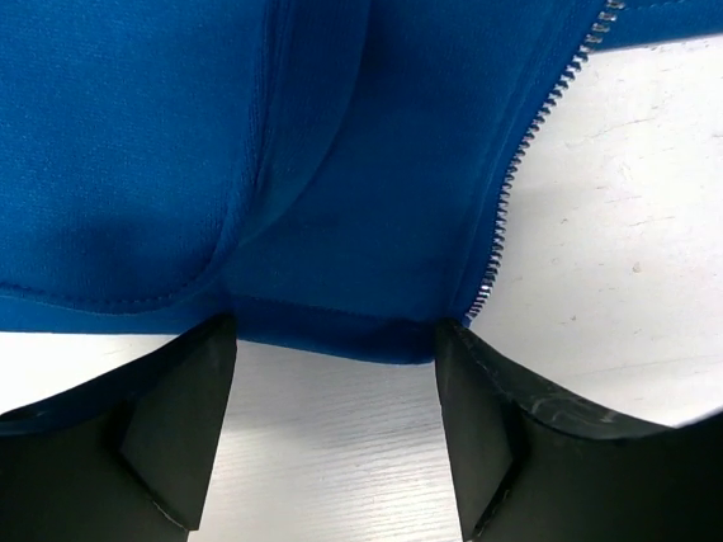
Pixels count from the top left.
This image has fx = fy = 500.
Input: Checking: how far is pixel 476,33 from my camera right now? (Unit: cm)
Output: 10.4 cm
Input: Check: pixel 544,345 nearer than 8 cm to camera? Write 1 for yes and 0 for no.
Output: 0
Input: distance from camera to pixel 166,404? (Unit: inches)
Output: 3.8 in
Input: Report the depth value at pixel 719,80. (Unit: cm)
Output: 12.2 cm
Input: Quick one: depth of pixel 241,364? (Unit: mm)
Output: 162 mm
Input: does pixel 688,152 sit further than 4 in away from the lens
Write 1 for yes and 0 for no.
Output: 1
